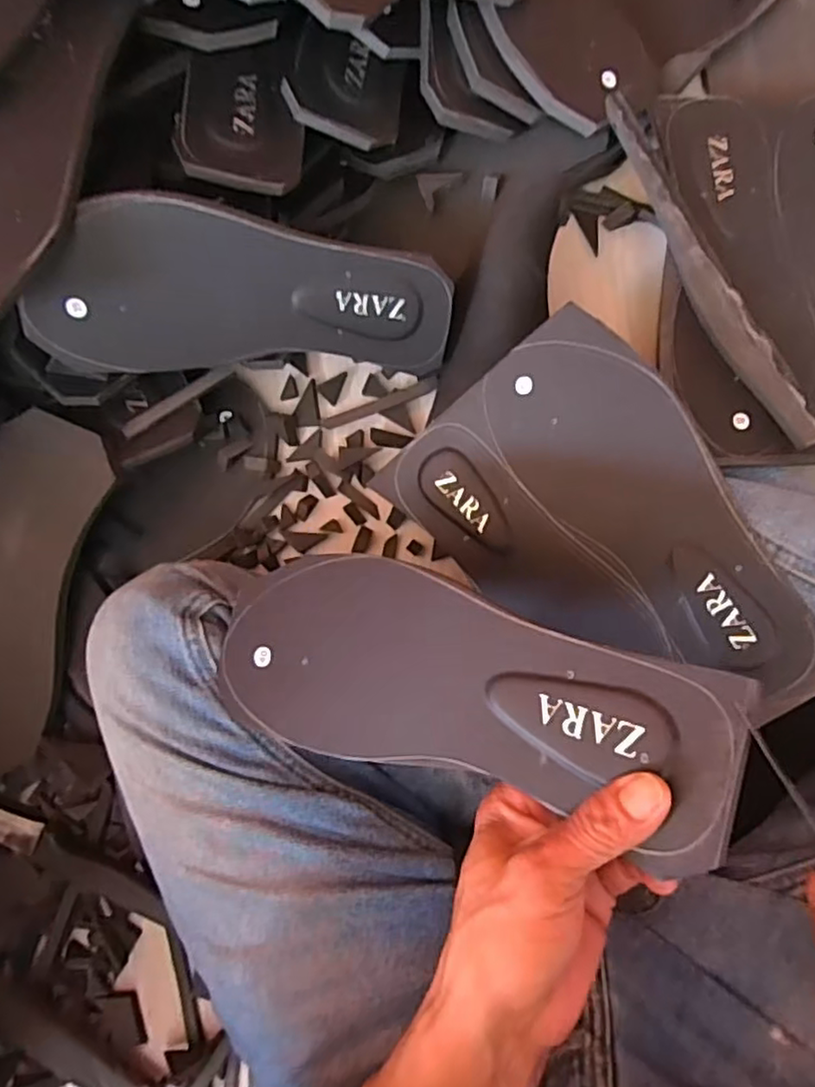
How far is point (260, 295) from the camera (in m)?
0.397
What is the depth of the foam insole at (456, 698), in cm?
30.3
